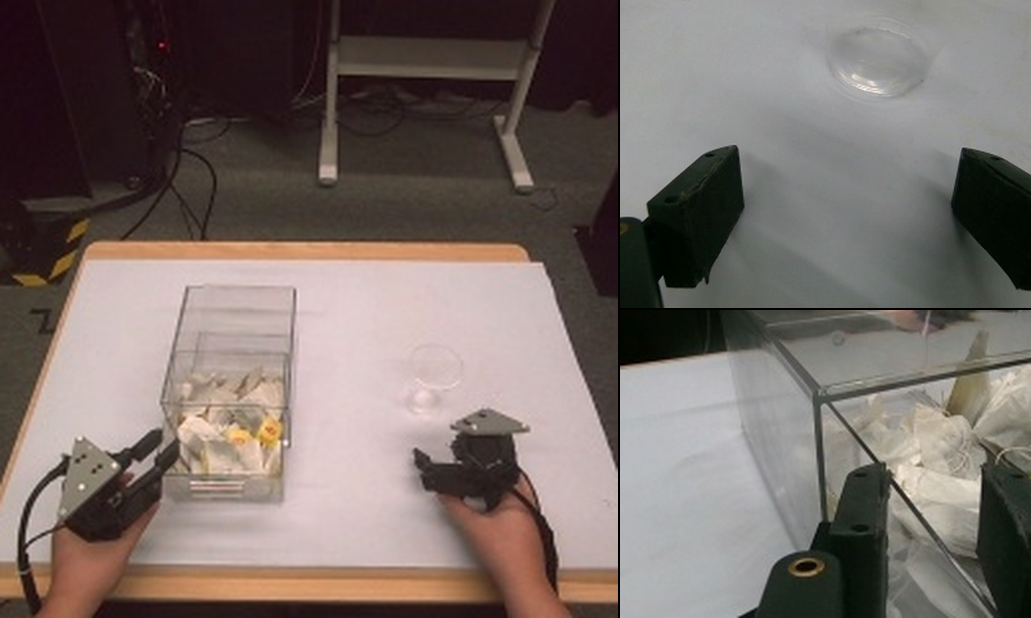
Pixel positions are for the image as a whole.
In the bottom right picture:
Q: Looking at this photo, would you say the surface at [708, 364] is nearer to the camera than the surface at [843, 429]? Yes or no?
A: No
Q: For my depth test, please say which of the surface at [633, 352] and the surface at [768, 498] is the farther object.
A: The surface at [633, 352]
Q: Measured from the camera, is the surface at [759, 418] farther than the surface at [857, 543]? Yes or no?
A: Yes
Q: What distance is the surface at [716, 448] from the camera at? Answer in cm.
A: Roughly 31.4 cm
